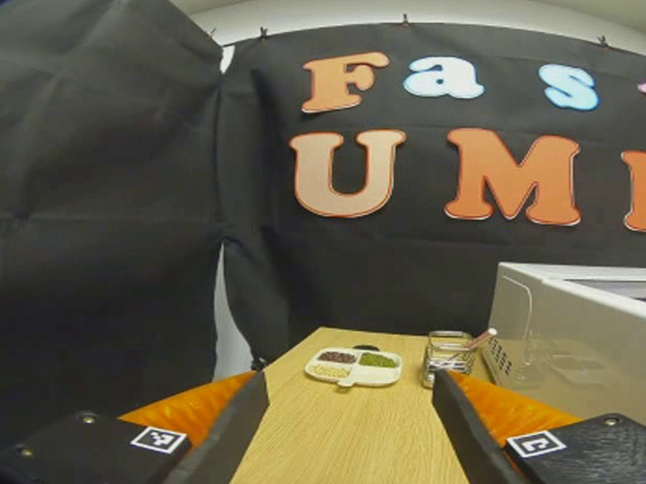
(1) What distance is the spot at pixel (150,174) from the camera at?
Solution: 77.1 centimeters.
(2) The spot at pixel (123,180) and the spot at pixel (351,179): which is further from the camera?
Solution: The spot at pixel (351,179).
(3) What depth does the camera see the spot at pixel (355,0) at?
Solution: 104.4 centimeters.
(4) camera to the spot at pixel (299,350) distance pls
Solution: 65.6 centimeters.
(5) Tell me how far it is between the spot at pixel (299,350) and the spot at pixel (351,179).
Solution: 52.8 centimeters.
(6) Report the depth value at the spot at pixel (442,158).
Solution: 82.4 centimeters.
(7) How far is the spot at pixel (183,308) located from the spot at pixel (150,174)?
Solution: 42.4 centimeters.
